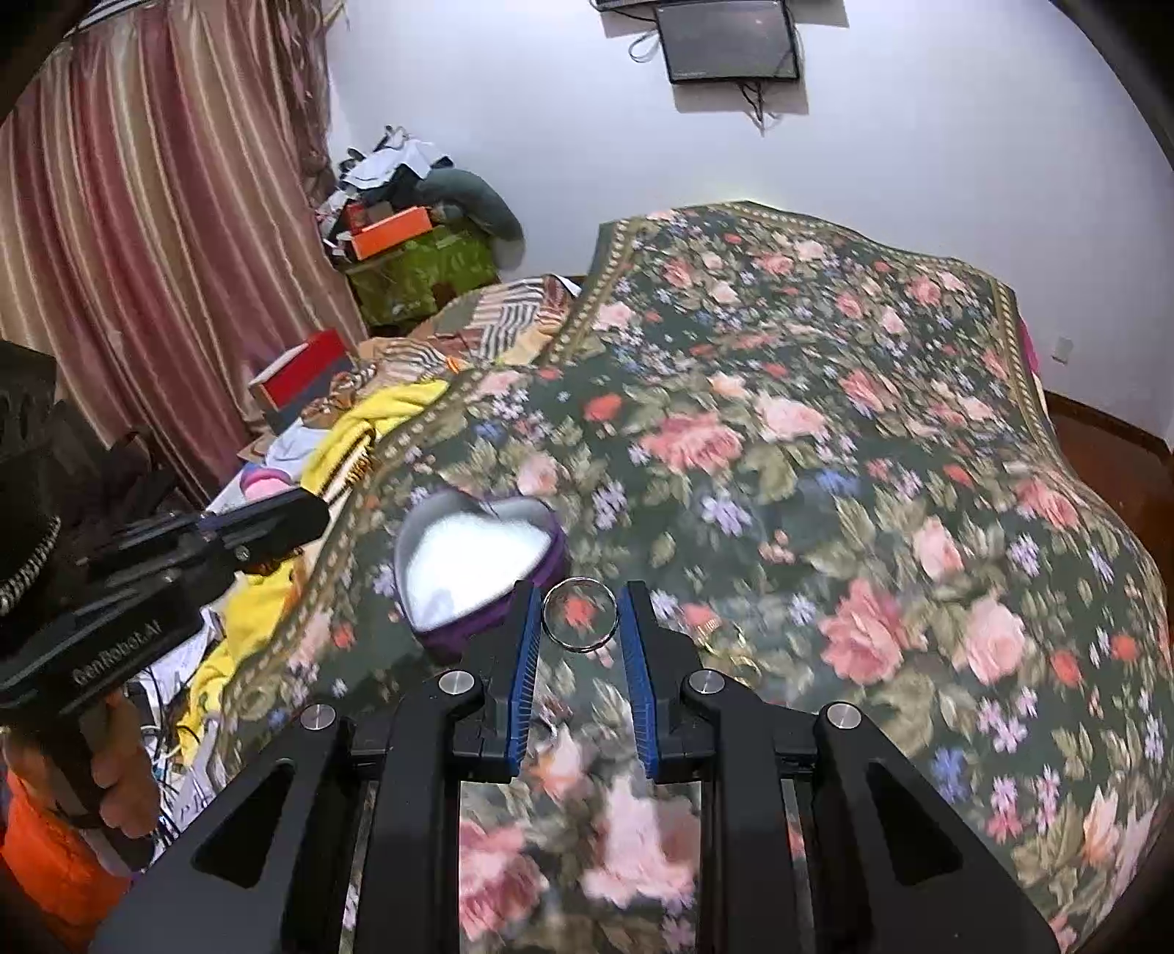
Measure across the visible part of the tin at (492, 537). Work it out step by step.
Actual size ~ 9.7 cm
Opposite edges: (400, 605), (542, 501)
Apparent size = sqrt((542 - 400)**2 + (605 - 501)**2) = 176 px
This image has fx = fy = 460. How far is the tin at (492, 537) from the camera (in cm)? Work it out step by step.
Distance from the camera = focal length * actual size / apparent size = 460 * 9.7 / 176 = 25.4 cm
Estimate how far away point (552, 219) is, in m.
1.507
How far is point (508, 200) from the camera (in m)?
1.510
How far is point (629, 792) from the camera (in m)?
0.162
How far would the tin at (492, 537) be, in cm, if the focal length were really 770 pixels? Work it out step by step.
Distance from the camera = focal length * actual size / apparent size = 770 * 9.7 / 176 = 42.4 cm
